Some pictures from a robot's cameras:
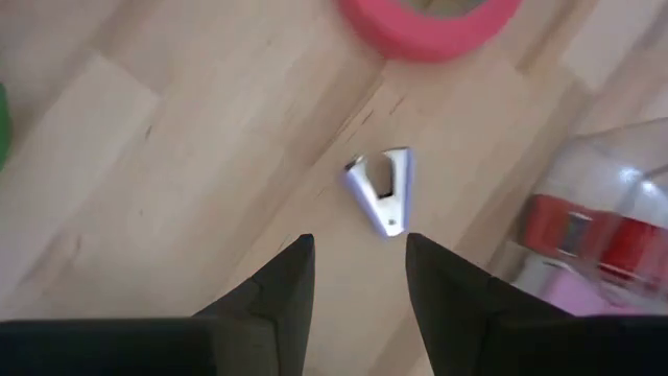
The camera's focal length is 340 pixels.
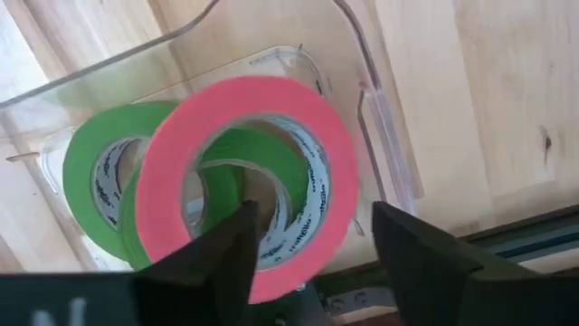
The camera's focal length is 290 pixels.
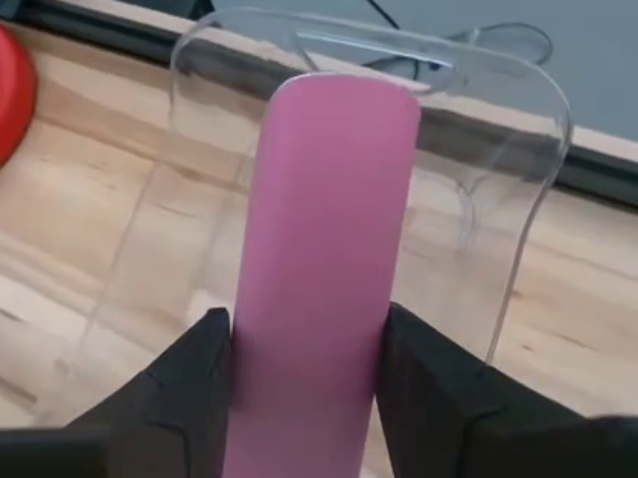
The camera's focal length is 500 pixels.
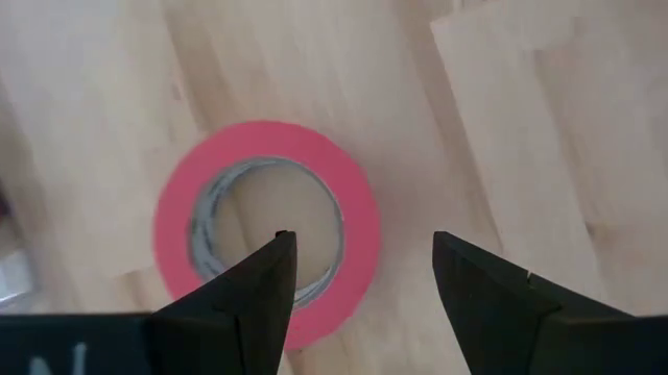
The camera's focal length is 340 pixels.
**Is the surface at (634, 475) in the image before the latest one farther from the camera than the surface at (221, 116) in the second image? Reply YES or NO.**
NO

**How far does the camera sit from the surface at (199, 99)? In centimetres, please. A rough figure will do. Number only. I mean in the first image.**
19

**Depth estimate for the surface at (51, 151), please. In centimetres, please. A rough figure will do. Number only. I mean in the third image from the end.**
23

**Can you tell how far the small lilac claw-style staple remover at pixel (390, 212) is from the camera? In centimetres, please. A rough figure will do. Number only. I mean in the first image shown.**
21

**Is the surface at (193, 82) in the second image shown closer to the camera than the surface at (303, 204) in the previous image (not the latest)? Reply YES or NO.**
NO

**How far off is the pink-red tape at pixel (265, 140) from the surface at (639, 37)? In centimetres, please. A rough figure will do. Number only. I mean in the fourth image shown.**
21

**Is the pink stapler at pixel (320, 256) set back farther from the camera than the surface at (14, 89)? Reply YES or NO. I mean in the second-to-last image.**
NO

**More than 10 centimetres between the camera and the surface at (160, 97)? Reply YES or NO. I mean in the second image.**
YES

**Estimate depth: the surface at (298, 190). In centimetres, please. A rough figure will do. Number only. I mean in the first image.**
21

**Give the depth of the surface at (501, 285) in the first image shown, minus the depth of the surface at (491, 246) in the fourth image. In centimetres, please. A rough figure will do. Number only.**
-12

